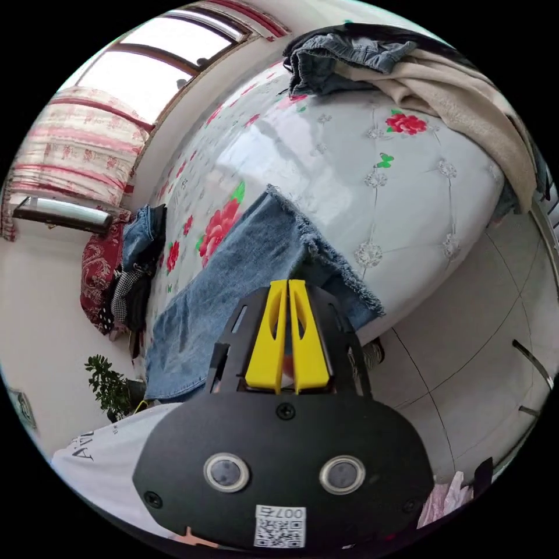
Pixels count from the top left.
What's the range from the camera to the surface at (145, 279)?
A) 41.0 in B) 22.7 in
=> A) 41.0 in
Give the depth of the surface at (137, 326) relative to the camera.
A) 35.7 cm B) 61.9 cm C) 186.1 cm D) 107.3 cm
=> D) 107.3 cm
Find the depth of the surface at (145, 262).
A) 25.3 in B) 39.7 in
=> B) 39.7 in
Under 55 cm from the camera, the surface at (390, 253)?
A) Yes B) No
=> A) Yes
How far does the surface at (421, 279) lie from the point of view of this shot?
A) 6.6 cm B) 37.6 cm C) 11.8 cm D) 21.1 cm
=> D) 21.1 cm
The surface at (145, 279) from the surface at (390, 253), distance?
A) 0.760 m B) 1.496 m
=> B) 1.496 m
